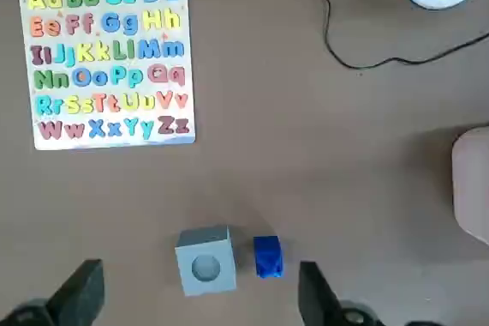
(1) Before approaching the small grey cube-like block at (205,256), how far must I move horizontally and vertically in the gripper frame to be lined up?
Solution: The gripper should go 2.5 centimeters left and 16.9 centimeters down.
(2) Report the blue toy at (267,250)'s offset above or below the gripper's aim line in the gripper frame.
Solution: The up/down offset of the blue toy at (267,250) from the tool axis, in gripper coordinates, is 16.0 centimeters down.
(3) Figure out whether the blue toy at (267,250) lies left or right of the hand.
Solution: That's right.
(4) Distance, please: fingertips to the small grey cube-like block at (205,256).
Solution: My estimate: 43.4 centimeters.
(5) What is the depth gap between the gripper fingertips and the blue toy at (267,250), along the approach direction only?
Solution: Roughly 40.2 centimeters ahead of the tips.
